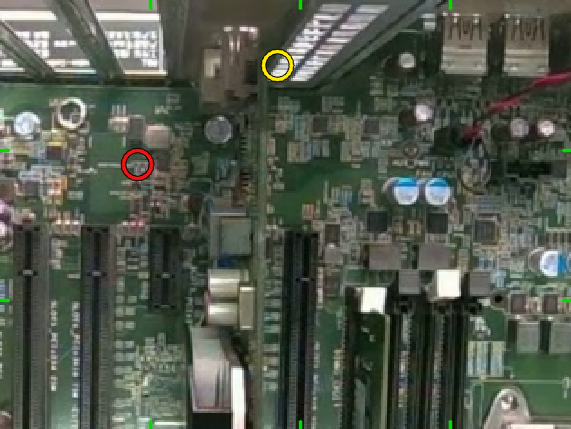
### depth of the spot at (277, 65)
180 millimeters

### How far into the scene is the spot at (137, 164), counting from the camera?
213 millimeters

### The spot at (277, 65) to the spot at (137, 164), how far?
59 millimeters

